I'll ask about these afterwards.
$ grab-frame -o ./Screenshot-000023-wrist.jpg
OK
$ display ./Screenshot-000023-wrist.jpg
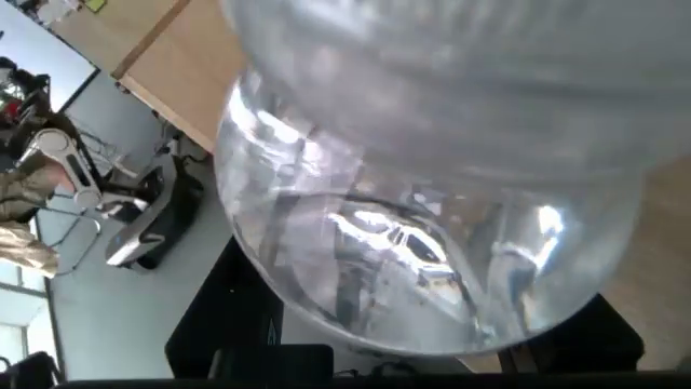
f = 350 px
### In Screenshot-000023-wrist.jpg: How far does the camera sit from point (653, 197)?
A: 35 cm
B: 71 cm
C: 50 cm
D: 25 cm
A: 35 cm

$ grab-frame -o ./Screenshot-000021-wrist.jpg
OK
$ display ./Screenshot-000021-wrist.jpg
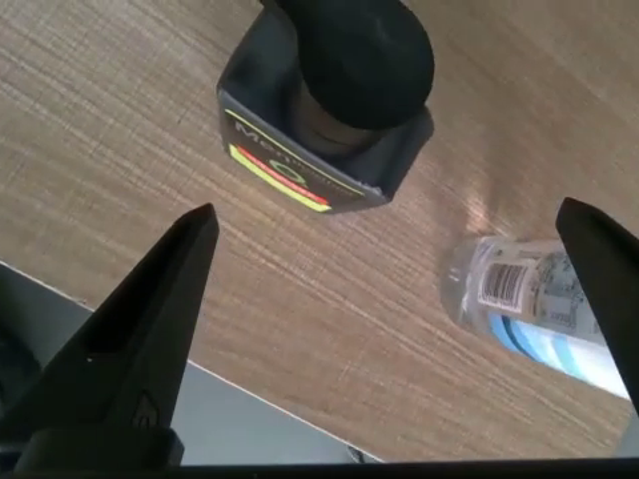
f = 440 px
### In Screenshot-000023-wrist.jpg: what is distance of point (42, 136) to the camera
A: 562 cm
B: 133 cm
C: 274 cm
B: 133 cm

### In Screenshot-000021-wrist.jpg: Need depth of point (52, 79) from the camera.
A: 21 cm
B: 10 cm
A: 21 cm

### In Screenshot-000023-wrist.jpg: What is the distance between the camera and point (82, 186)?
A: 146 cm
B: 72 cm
A: 146 cm

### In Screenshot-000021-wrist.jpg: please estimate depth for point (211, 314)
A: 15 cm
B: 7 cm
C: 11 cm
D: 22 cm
D: 22 cm

